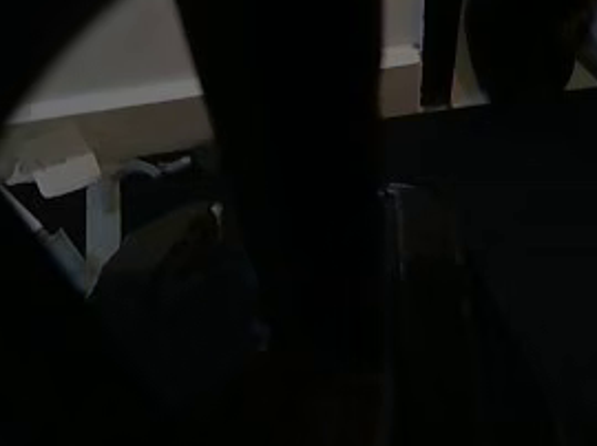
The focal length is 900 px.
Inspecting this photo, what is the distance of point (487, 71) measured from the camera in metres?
0.803

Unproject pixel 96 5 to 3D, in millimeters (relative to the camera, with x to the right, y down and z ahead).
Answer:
(-11, -12, 48)

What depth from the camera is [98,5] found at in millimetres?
48

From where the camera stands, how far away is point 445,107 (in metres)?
0.815

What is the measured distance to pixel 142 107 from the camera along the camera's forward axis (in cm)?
74.7

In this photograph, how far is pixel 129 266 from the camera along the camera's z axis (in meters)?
0.082

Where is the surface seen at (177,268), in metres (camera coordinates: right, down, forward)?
(-0.010, 0.004, 0.080)

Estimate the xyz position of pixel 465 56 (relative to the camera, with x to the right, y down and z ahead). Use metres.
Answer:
(0.156, -0.156, 0.817)

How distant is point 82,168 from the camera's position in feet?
2.554

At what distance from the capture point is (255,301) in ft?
0.254

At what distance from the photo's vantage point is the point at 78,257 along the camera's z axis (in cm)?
75.3

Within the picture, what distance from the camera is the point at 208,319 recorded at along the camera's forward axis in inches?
3.00
